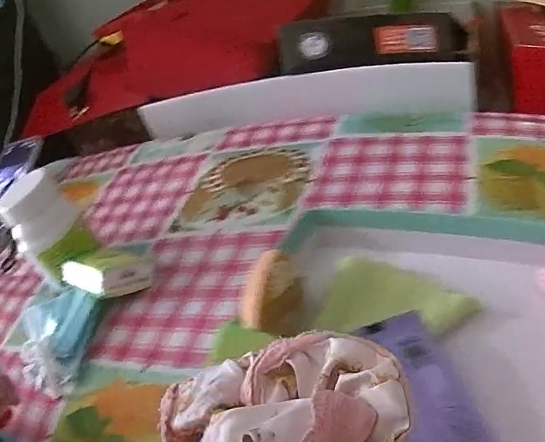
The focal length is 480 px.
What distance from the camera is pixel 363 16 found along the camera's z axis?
46.6 cm

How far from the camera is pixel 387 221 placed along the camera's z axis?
28.7cm

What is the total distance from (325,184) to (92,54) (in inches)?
25.17

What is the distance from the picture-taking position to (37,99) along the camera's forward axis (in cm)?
78.5

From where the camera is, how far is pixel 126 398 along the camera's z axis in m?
0.271

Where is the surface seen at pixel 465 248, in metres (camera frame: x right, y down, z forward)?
(0.114, 0.013, 0.270)

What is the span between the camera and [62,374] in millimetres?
289

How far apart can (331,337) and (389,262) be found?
6.67 inches

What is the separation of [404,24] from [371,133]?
14.0 cm

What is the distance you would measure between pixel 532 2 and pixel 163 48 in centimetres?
47.2

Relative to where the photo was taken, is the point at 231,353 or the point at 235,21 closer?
the point at 231,353

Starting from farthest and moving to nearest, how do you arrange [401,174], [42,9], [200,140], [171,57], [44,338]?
[42,9], [171,57], [200,140], [401,174], [44,338]

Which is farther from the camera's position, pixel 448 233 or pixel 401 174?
pixel 401 174

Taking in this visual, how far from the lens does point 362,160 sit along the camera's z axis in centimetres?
39.2

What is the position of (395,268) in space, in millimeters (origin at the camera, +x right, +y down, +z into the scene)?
(68, 25, 260)

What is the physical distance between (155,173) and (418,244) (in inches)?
12.06

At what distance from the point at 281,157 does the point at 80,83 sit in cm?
44.2

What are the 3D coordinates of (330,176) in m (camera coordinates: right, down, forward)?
(0.046, -0.037, 0.387)

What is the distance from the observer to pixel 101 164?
0.573 meters

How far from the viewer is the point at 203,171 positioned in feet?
1.510

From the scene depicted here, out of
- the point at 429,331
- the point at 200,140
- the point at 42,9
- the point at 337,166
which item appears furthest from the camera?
the point at 42,9

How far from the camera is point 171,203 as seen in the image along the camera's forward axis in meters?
0.438

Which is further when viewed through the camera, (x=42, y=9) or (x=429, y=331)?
(x=42, y=9)
